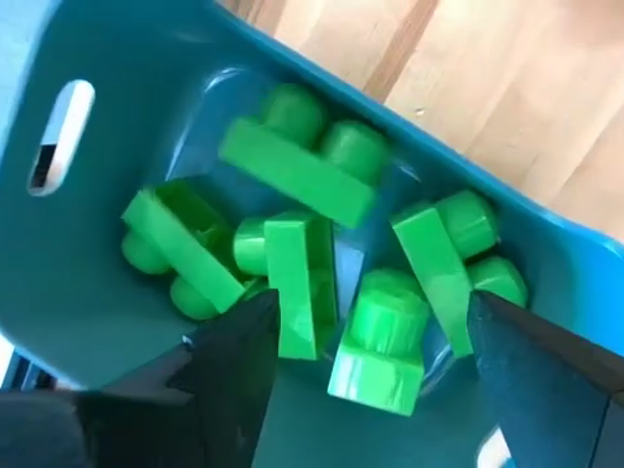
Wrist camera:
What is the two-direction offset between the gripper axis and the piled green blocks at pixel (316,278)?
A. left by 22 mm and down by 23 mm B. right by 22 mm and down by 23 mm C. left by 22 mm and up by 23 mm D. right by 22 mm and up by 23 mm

A.

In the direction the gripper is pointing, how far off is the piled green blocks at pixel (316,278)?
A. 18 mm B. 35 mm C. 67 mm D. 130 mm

C.

